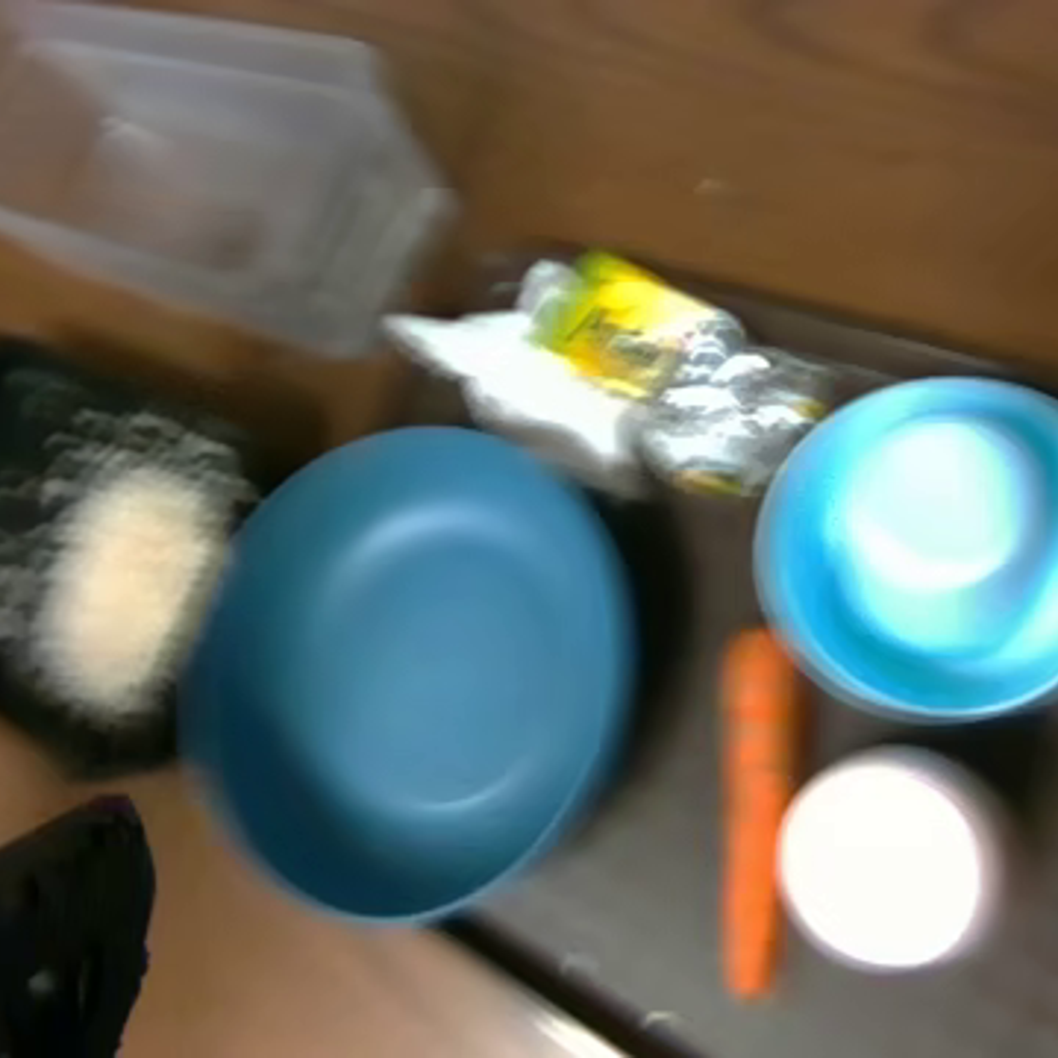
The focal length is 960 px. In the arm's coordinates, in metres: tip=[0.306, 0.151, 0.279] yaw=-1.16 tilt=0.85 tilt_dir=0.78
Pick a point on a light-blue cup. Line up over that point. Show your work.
Light-blue cup: at (956, 530)
Spot straight below the gripper: (861, 877)
Offset right in the picture: about 0.036 m
Offset up in the picture: about 0.099 m
Picture right, in the arm's axes = (cos(yaw), sin(yaw)) = (cos(-1.16), sin(-1.16)) = (0.399, -0.917)
Picture up, in the arm's axes = (-sin(yaw), cos(yaw)) = (0.917, 0.399)
Move = offset right * picture right + offset up * picture up = 0.036 * (0.399, -0.917) + 0.099 * (0.917, 0.399) = (0.105, 0.006) m
Goal = tip + move = (0.306, 0.151) + (0.105, 0.006) = (0.411, 0.157) m
Distance to move = sqrt(0.105^2 + 0.006^2) = 0.105 m
Lined up to begin with (within 0.02 m)? 0.105 >= 0.02, so no
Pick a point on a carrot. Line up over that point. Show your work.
Carrot: at (759, 674)
Spot straight below the gripper: (861, 877)
Offset right in the picture: about -0.038 m
Offset up in the picture: about 0.071 m
Picture right, in the arm's axes = (cos(yaw), sin(yaw)) = (cos(-1.16), sin(-1.16)) = (0.399, -0.917)
Picture up, in the arm's axes = (-sin(yaw), cos(yaw)) = (0.917, 0.399)
Move = offset right * picture right + offset up * picture up = -0.038 * (0.399, -0.917) + 0.071 * (0.917, 0.399) = (0.050, 0.063) m
Goal = tip + move = (0.306, 0.151) + (0.050, 0.063) = (0.356, 0.214) m
Distance to move = sqrt(0.050^2 + 0.063^2) = 0.080 m
Lined up to begin with (within 0.02 m)? 0.080 >= 0.02, so no
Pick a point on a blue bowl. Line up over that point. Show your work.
Blue bowl: at (407, 680)
Spot straight below the gripper: (861, 877)
Offset right in the picture: about -0.204 m
Offset up in the picture: about 0.082 m
Picture right, in the arm's axes = (cos(yaw), sin(yaw)) = (cos(-1.16), sin(-1.16)) = (0.399, -0.917)
Picture up, in the arm's axes = (-sin(yaw), cos(yaw)) = (0.917, 0.399)
Move = offset right * picture right + offset up * picture up = -0.204 * (0.399, -0.917) + 0.082 * (0.917, 0.399) = (-0.006, 0.220) m
Goal = tip + move = (0.306, 0.151) + (-0.006, 0.220) = (0.300, 0.371) m
Distance to move = sqrt((-0.006)^2 + 0.220^2) = 0.220 m
Lined up to begin with (within 0.02 m)? 0.220 >= 0.02, so no
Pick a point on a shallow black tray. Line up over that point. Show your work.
Shallow black tray: at (595, 930)
Spot straight below the gripper: (861, 877)
Offset right in the picture: about -0.115 m
Offset up in the picture: about -0.021 m
Picture right, in the arm's axes = (cos(yaw), sin(yaw)) = (cos(-1.16), sin(-1.16)) = (0.399, -0.917)
Picture up, in the arm's axes = (-sin(yaw), cos(yaw)) = (0.917, 0.399)
Move = offset right * picture right + offset up * picture up = -0.115 * (0.399, -0.917) + (-0.021) * (0.917, 0.399) = (-0.065, 0.097) m
Goal = tip + move = (0.306, 0.151) + (-0.065, 0.097) = (0.241, 0.248) m
Distance to move = sqrt((-0.065)^2 + 0.097^2) = 0.117 m
Lined up to begin with (within 0.02 m)? 0.117 >= 0.02, so no
